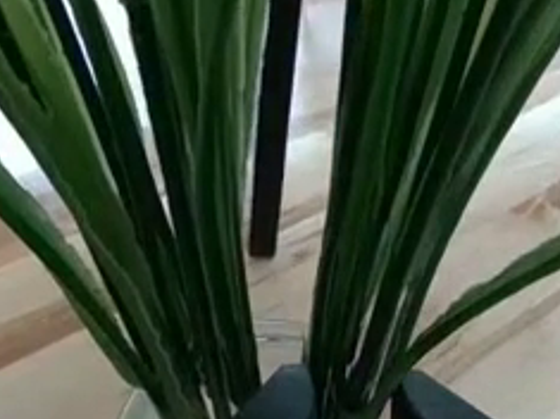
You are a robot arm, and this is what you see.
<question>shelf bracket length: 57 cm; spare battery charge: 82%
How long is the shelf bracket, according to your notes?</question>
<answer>57 cm</answer>
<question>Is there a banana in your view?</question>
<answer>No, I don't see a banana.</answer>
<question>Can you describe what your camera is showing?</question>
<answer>Bunches of long green stems or blades fill the close-up view, in front of a pale, streaked wood-like surface with a dark, narrow bar visible between them.</answer>
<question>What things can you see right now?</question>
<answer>I can see long green stems, a dark narrow bar, a pale streaked surface and some dark shapes at the bottom edge.</answer>
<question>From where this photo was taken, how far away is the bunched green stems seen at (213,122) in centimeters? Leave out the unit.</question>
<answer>10.0</answer>
